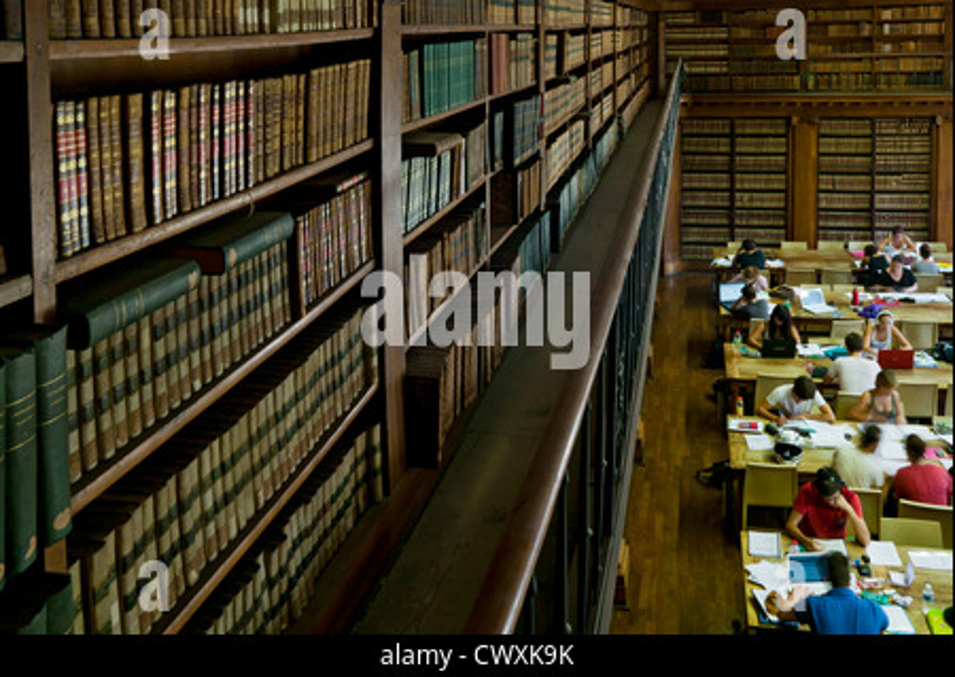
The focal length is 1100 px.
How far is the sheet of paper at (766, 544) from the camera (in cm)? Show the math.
Endpoints: (747, 544), (781, 544)
Physical span ≈ 15.8 cm
Span in the image = 781 − 747 = 34 px
Distance = focal length × physical span ÷ span in the image = 1100 × 15.8 ÷ 34 = 511.2 cm
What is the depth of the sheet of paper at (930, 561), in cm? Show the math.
Endpoints: (909, 559), (952, 561)
Physical span ≈ 19.2 cm
Span in the image = √((952 − 909)² + (561 − 559)²) = 43 px
Distance = focal length × physical span ÷ span in the image = 1100 × 19.2 ÷ 43 = 491.2 cm
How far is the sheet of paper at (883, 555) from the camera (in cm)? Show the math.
Endpoints: (865, 554), (898, 554)
Physical span ≈ 15.1 cm
Span in the image = 898 − 865 = 33 px
Distance = focal length × physical span ÷ span in the image = 1100 × 15.1 ÷ 33 = 503.3 cm
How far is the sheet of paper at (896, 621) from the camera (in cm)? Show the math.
Endpoints: (885, 630), (916, 630)
Physical span ≈ 12.3 cm
Span in the image = 916 − 885 = 31 px
Distance = focal length × physical span ÷ span in the image = 1100 × 12.3 ÷ 31 = 436.5 cm
